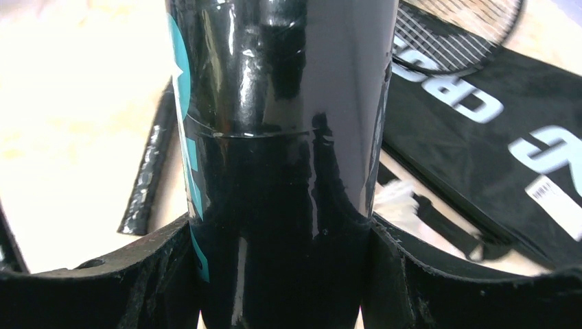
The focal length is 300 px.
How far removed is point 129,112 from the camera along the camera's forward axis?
0.344 meters

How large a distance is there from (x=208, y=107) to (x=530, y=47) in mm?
470

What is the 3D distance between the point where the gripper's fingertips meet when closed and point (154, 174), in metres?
0.205

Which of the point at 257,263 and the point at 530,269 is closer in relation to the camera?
the point at 257,263

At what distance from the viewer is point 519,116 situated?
0.335 meters

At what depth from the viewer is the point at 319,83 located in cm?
6.8

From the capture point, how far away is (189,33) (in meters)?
0.067

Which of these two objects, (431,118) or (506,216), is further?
(431,118)

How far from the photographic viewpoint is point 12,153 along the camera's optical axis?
12.91 inches

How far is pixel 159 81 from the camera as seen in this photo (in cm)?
35.6

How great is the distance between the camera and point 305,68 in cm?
6.6

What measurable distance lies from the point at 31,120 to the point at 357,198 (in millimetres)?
413

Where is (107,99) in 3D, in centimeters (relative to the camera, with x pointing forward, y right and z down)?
(34.8, -21.8, -7.9)

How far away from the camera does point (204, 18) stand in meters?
0.064

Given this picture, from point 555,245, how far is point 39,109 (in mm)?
574

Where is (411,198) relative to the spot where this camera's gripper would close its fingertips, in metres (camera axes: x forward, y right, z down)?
(0.163, 0.131, 0.013)

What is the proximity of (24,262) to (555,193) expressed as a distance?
21.55 inches

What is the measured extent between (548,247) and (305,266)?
1.049ft

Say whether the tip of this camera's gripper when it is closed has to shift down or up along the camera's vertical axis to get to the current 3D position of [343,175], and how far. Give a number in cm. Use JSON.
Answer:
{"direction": "up", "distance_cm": 1.8}

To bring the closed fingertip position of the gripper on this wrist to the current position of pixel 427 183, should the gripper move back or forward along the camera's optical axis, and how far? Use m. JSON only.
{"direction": "forward", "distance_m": 0.168}

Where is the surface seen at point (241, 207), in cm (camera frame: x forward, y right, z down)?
(7.8, -1.3, 1.1)

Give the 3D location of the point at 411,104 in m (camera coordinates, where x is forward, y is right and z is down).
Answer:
(0.337, 0.137, -0.071)

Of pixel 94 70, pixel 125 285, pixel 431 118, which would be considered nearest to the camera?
pixel 125 285

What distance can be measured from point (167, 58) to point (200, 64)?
0.342 meters

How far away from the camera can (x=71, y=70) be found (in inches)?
14.12

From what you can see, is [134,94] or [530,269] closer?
[530,269]

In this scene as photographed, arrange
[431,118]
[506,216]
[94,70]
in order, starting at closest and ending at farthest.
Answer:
1. [506,216]
2. [431,118]
3. [94,70]
